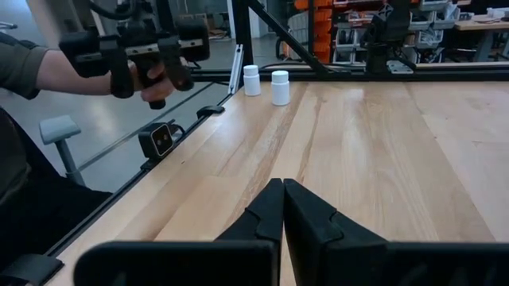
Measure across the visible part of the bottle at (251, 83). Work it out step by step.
Actual size ~ 7.4 cm
Edges: (250, 65), (253, 95)
Size in the image = sqrt((253 - 250)**2 + (95 - 65)**2) = 30 px
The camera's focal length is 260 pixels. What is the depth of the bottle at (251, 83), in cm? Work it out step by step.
Depth = focal length * actual size / size in the image = 260 * 7.4 / 30 = 64.1 cm
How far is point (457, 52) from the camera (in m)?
2.170
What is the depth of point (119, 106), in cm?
308.2
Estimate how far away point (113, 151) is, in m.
2.090
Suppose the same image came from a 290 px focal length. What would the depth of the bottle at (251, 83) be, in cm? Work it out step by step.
Depth = focal length * actual size / size in the image = 290 * 7.4 / 30 = 71.5 cm
